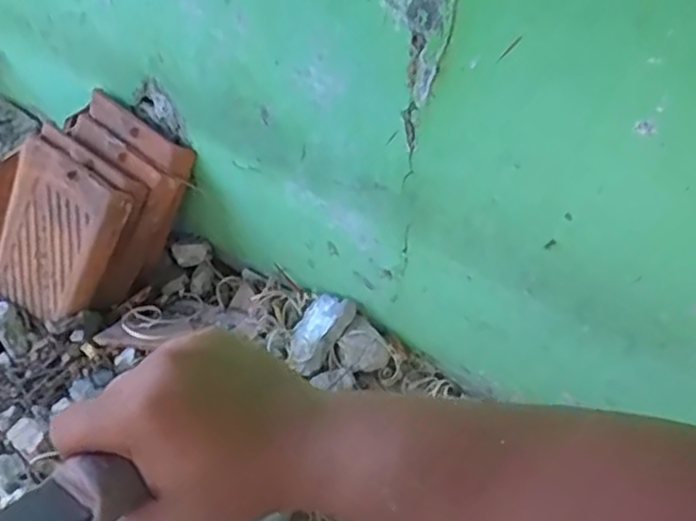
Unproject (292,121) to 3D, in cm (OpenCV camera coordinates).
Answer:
(-6.2, -15.6, 79.9)

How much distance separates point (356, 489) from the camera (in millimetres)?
316

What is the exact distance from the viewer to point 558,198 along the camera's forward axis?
65.2 centimetres

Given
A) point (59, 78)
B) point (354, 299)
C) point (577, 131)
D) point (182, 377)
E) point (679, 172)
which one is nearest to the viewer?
point (182, 377)

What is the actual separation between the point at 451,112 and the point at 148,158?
0.454 metres

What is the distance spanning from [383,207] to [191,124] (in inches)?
11.64

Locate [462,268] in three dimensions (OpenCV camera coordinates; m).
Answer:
(0.125, 0.009, 0.777)

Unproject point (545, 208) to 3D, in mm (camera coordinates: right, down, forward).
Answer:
(185, -48, 664)

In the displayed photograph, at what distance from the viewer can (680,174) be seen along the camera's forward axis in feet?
1.818

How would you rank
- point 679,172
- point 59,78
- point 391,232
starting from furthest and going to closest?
point 59,78
point 391,232
point 679,172

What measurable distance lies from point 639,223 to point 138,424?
47.9 cm

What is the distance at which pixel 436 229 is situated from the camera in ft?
2.507

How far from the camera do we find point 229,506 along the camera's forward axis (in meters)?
0.323

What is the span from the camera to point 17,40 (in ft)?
3.457

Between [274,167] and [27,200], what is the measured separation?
1.194ft

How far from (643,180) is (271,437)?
16.28 inches

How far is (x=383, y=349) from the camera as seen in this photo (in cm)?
91.5

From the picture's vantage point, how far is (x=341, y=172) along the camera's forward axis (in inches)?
31.40

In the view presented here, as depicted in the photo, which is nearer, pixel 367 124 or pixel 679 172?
pixel 679 172

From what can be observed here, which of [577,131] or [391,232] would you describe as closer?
[577,131]

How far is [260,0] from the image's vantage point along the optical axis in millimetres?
712

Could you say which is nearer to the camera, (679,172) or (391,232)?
(679,172)

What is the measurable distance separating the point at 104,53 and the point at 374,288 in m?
0.468
